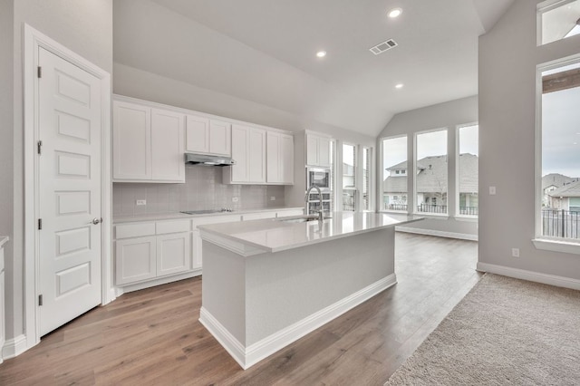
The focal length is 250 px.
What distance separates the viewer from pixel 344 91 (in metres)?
5.46

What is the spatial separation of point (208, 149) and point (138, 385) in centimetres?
304

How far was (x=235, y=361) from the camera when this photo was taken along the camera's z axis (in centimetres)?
179

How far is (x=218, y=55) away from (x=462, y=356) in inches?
169

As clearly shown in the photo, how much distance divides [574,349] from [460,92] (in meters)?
5.51

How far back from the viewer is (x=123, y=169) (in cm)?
320

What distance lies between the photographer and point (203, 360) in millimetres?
1812

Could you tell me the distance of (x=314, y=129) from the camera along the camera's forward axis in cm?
598

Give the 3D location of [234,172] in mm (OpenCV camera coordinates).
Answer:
(-949, -347, 4289)

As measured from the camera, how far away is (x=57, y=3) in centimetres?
220

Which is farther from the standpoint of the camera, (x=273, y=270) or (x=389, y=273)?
(x=389, y=273)

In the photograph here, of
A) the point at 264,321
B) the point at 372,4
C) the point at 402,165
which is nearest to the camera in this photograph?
the point at 264,321

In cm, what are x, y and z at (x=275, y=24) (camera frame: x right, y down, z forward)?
(-18, -217, 325)

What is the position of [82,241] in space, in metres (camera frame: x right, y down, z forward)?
(-2.04, 0.48, 2.48)

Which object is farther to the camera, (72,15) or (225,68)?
(225,68)

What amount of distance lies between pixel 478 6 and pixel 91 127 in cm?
480

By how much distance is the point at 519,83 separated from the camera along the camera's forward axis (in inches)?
135

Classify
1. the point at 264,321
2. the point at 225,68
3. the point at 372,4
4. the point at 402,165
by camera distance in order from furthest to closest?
the point at 402,165 > the point at 225,68 > the point at 372,4 > the point at 264,321

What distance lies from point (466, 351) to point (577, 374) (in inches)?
24.1

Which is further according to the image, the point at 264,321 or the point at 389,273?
the point at 389,273

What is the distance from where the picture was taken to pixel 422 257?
4484 mm

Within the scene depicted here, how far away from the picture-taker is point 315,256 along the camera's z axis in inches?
88.6

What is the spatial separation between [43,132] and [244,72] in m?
2.75
